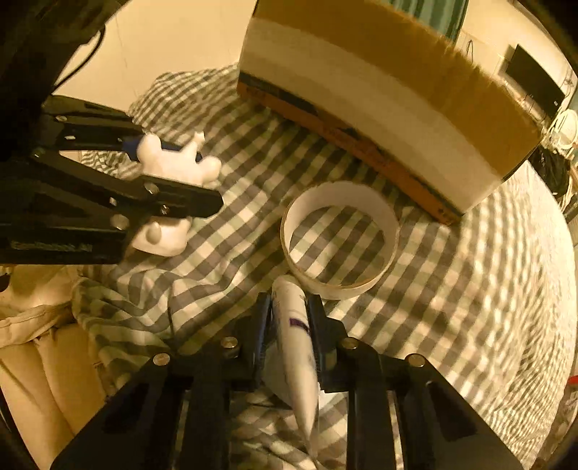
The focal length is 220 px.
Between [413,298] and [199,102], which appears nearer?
[413,298]

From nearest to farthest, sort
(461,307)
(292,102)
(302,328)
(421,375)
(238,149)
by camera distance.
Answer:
(421,375) → (302,328) → (461,307) → (292,102) → (238,149)

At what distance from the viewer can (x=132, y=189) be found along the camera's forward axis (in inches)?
2.69

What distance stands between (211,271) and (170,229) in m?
0.06

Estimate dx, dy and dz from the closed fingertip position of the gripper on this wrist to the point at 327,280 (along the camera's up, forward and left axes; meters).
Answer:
(0.010, 0.020, -0.026)

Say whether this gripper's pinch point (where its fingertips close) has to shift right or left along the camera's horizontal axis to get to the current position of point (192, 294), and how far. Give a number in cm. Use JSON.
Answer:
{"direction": "left", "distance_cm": 6.7}

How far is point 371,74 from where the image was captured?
0.10m

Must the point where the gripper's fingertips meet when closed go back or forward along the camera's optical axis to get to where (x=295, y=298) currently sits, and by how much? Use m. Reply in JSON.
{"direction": "back", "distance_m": 0.025}

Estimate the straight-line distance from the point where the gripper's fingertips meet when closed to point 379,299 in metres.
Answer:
0.06

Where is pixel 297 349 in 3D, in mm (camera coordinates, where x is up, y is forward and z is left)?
(-42, 79, -4)

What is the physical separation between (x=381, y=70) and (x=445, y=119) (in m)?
0.05

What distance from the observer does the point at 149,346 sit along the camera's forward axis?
0.376ft

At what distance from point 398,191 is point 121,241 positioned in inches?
7.33

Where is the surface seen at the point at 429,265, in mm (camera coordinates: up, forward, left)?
(-17, 133, -99)

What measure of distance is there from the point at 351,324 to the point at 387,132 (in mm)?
126

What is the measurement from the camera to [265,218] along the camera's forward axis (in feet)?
0.56

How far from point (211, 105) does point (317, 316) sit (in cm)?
21.9

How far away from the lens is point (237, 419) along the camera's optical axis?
10.1 cm

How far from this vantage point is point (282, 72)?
4.84 inches

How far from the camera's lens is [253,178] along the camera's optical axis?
17.6cm

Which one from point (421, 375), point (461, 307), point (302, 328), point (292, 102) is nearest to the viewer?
point (421, 375)

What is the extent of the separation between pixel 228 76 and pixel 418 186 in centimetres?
33.7

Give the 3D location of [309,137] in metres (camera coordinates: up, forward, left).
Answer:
(0.093, 0.181, -0.019)

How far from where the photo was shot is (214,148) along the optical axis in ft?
0.56

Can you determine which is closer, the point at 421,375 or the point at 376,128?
the point at 421,375

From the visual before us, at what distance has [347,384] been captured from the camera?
0.06 meters

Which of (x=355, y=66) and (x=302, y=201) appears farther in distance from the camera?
(x=302, y=201)
